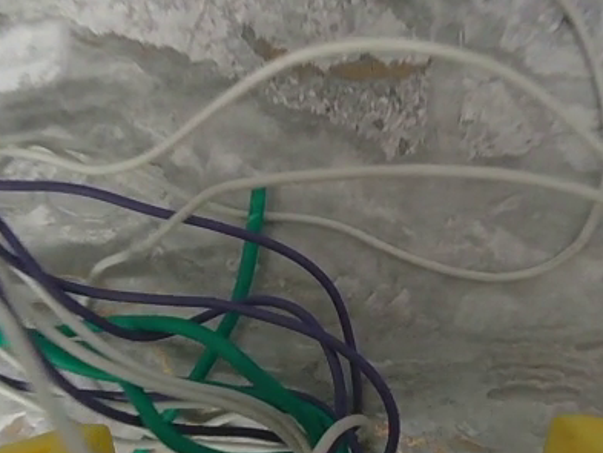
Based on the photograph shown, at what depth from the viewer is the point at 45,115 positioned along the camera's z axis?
139 millimetres

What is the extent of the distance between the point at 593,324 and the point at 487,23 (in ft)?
0.20

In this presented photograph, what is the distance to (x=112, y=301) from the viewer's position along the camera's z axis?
135 mm

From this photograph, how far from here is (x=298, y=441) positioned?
4.48 inches

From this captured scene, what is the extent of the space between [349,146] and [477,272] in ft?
0.12

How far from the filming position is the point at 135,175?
0.13 metres

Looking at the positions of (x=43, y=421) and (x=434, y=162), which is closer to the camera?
(x=434, y=162)

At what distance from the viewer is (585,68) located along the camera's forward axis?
0.363 ft

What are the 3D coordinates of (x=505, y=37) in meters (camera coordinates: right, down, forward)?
(0.040, -0.037, 0.114)

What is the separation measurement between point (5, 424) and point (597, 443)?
0.422ft

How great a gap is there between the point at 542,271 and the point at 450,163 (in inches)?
1.06

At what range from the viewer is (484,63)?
11.5 centimetres

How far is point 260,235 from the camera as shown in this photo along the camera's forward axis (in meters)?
0.13

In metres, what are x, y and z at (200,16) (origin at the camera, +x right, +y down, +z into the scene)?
(-0.022, -0.045, 0.130)

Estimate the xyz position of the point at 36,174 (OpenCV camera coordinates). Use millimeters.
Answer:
(-61, -12, 141)

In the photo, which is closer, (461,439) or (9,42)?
(461,439)

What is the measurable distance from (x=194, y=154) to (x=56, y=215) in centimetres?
3.7

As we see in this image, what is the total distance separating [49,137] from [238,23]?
51mm

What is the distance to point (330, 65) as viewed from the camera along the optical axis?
123mm

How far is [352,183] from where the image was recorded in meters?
0.12
